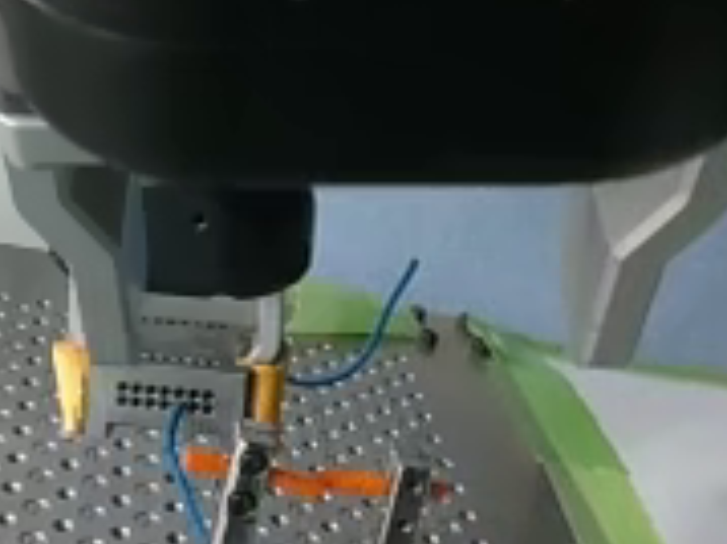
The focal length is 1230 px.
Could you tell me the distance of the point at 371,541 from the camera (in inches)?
18.35

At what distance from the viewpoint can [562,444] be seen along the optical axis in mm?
585

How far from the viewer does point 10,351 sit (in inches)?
21.15

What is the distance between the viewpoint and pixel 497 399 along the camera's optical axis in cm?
61.3

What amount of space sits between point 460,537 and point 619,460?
0.129 metres

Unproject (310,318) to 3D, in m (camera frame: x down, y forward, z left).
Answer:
(0.024, 0.645, 0.028)

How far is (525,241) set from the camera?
2.572ft

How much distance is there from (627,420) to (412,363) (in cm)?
11.2

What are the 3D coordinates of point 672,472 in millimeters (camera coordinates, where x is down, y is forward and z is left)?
(94, 591, -144)

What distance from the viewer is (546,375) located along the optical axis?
0.655 m

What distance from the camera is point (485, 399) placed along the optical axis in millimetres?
609

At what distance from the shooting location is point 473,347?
0.669 m

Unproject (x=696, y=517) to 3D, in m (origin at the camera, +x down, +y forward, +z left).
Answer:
(0.107, 0.554, -0.145)

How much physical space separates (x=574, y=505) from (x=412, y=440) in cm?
7.4

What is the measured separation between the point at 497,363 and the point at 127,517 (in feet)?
0.880

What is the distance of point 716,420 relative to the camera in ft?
2.189
